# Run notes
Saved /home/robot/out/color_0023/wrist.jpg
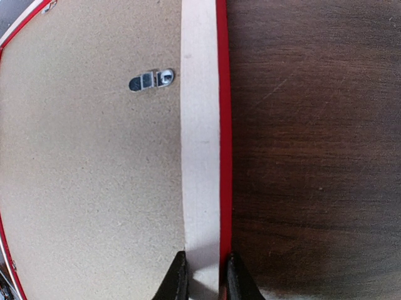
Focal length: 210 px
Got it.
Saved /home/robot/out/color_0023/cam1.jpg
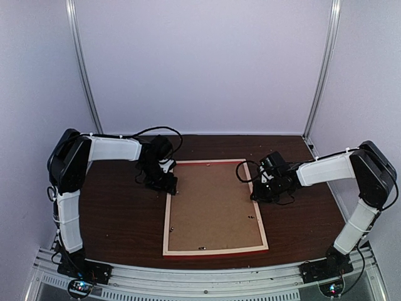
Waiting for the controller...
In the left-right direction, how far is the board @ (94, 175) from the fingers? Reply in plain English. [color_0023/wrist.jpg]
7.4 cm left.

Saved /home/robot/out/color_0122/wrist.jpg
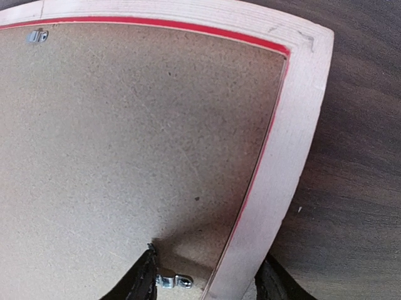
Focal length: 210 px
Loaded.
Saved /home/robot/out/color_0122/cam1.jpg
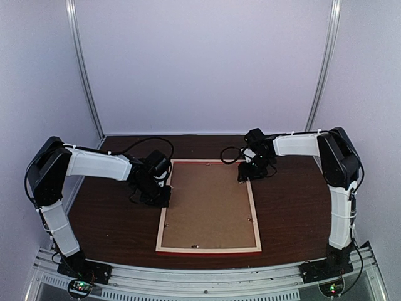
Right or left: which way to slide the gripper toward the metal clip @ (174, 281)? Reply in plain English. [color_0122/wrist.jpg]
Should be left.

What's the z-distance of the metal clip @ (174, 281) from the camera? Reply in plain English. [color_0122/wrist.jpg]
9.7 cm.

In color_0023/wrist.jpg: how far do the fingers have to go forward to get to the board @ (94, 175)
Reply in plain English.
Looks like 4.2 cm.

